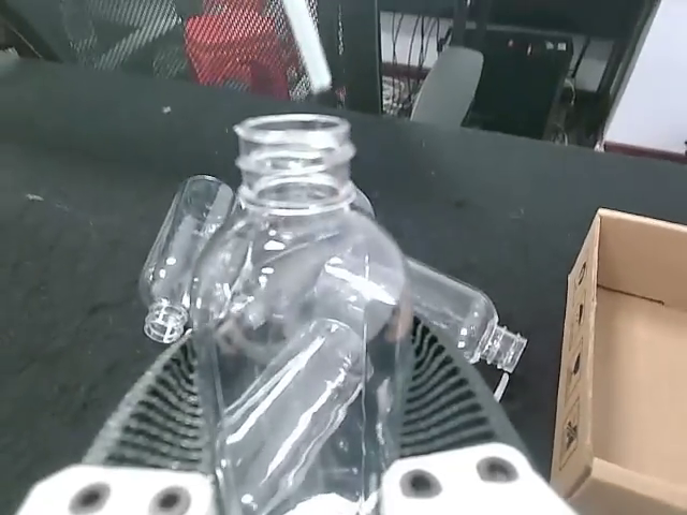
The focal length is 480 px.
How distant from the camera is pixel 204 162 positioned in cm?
39.5

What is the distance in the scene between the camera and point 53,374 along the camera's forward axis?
24.5 cm

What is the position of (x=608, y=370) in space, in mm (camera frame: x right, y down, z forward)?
(135, 60, 257)

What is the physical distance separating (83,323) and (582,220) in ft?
1.067

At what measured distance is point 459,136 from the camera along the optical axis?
420mm

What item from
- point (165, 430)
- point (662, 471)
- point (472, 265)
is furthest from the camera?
point (472, 265)

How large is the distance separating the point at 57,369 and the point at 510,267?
26.2cm

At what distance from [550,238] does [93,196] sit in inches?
12.78

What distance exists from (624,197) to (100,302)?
363 mm

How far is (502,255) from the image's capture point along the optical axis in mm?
314

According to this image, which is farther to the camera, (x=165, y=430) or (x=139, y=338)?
(x=139, y=338)

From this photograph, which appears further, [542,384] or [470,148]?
[470,148]

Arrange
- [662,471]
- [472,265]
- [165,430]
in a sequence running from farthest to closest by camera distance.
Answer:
1. [472,265]
2. [662,471]
3. [165,430]

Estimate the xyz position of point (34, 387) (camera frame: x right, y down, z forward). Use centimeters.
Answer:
(-15.7, 6.4, 24.0)

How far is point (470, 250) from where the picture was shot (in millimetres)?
315

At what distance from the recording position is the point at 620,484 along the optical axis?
6.56 inches

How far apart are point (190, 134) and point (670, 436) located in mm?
404

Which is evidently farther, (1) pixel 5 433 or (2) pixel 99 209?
(2) pixel 99 209

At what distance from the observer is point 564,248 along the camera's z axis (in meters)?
0.322

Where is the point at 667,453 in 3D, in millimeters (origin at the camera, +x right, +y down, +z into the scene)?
(145, 90, 224)

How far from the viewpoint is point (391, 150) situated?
0.404m

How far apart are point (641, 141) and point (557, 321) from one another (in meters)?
1.361

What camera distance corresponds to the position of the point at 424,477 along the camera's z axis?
9.8cm
